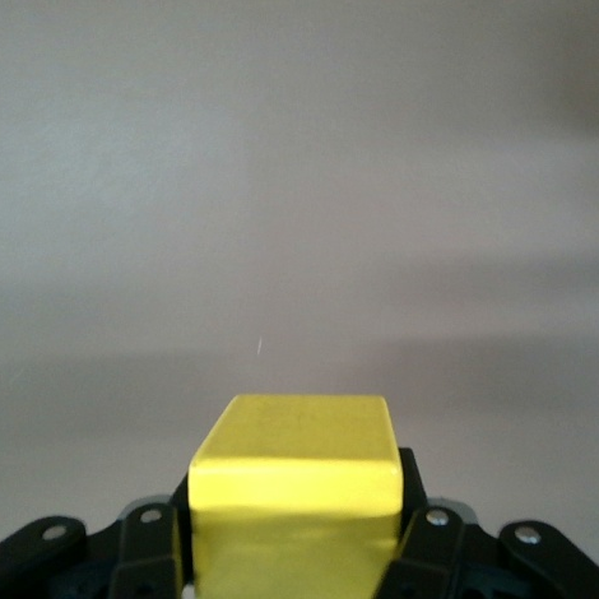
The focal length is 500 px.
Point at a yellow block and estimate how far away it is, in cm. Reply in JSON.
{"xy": [296, 477], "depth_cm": 12.8}
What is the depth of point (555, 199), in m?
0.327
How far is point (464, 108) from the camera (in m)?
0.316
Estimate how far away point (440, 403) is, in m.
0.352
